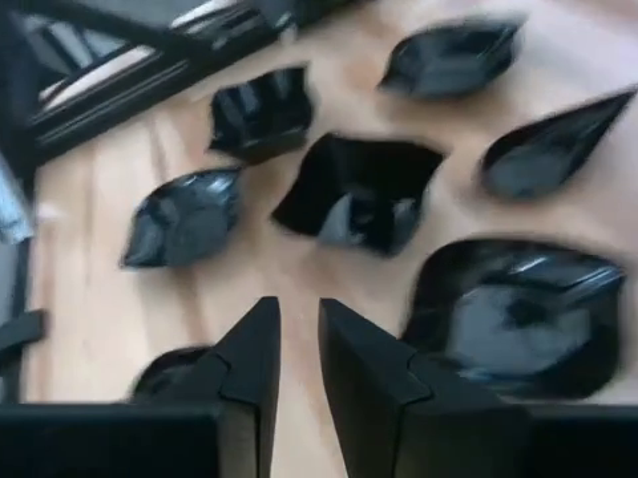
**Guess how far the black teardrop mini plate seen at (516,312) is from the lens. Report lengths in inches.**
7.6 inches or so.

**Exercise: find the lateral displacement from the fingertips to the black teardrop mini plate seen at (516,312). Report lengths in inches.**
For the black teardrop mini plate seen at (516,312): 4.2 inches to the right.

